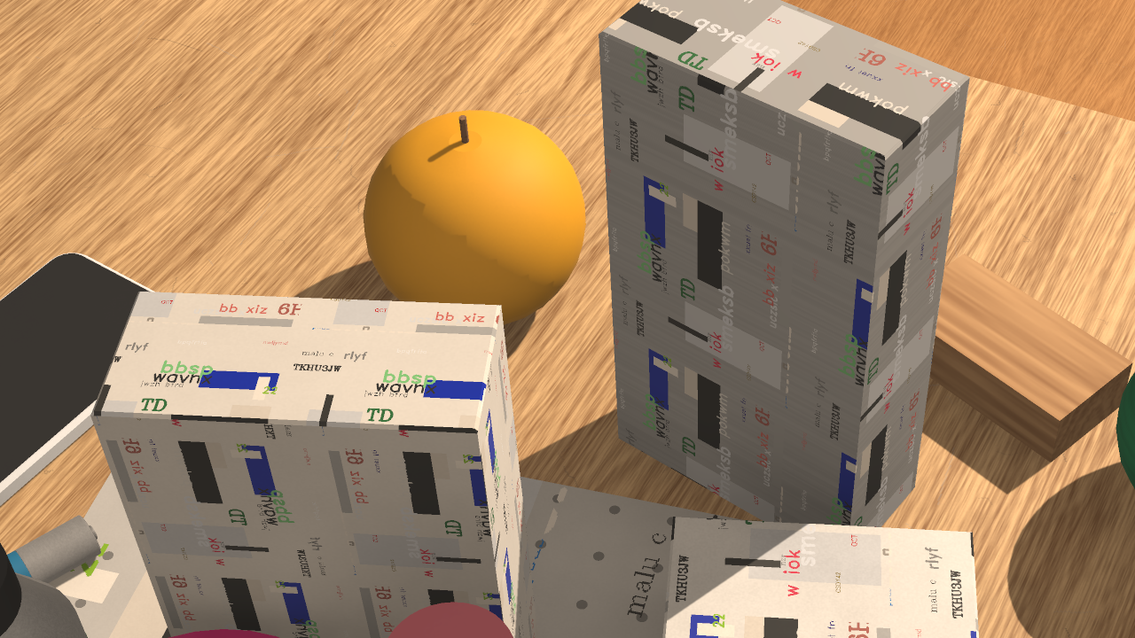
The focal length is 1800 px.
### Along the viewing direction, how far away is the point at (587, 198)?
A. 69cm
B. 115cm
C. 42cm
A

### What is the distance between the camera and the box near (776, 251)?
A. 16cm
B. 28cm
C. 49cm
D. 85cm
C

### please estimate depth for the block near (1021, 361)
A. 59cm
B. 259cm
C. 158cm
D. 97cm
A

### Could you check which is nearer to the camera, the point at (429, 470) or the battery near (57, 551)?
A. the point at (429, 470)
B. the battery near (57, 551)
A

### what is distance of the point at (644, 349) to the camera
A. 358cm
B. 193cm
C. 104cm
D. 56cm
D

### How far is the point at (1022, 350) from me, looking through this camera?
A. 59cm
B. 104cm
A

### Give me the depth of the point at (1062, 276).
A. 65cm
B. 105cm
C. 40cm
A

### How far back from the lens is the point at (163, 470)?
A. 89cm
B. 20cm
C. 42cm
C

